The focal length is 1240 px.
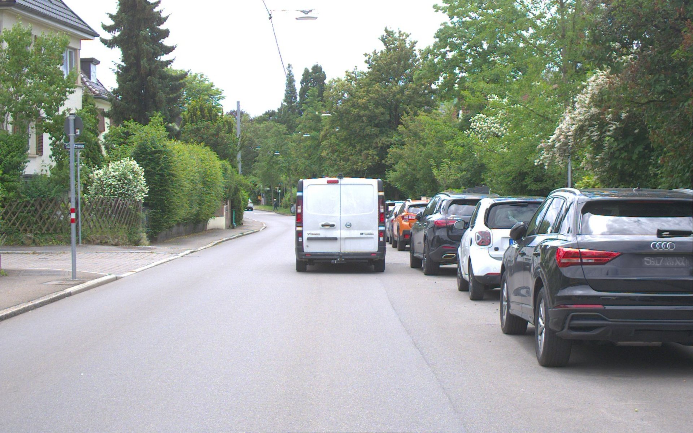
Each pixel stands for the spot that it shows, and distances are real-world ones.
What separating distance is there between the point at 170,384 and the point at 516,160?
2407cm

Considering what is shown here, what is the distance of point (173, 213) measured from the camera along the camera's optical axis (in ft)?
139

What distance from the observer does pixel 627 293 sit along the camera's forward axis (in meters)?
10.2

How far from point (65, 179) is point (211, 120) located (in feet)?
103

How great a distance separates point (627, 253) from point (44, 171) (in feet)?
111

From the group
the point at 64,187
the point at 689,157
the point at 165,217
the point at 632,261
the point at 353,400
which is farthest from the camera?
the point at 165,217

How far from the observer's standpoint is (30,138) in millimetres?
35363

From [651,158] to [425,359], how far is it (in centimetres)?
1132

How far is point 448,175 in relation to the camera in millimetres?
73683

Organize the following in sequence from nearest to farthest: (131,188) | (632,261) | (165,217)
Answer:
(632,261) → (131,188) → (165,217)

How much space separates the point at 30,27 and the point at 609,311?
2839 centimetres

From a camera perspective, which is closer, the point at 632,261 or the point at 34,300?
the point at 632,261

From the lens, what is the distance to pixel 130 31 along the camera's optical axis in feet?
185

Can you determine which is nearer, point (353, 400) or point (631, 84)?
point (353, 400)

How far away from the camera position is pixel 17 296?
58.3ft

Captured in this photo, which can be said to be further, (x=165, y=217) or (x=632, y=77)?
(x=165, y=217)

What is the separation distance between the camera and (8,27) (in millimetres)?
38823

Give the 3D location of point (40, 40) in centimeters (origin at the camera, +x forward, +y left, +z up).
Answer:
(3570, 876, 491)

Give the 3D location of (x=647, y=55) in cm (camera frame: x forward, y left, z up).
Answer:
(1842, -451, 232)

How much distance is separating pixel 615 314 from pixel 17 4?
3157 cm

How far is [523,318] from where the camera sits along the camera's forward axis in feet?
43.7

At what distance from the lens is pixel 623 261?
10.3 m

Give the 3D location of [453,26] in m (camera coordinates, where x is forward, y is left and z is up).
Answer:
(62.96, -5.58, 9.40)
